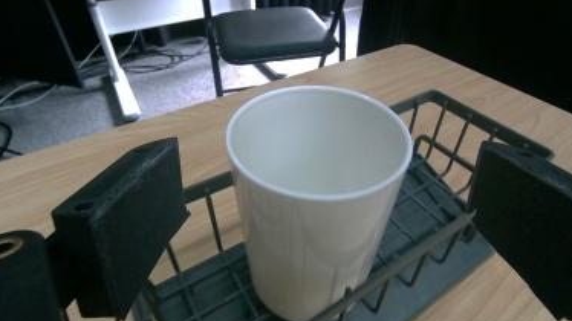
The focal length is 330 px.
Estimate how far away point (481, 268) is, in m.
0.247
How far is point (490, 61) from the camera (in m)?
1.224
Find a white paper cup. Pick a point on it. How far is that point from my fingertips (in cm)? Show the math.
Where the fingertips would meet: pixel (325, 164), depth ≈ 11.2 cm
White paper cup: pixel (318, 141), depth ≈ 17.1 cm
Forward = object depth − fingertip depth = 17.1 − 11.2 = 5.9 cm
Right of the fingertips ≈ 0.2 cm
Down from the fingertips ≈ -0.8 cm
Straight-line distance = √(forward² + right² + down²) = √(5.9² + 0.2² + (-0.8)²) = 6.0 cm
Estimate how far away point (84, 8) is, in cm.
156.4
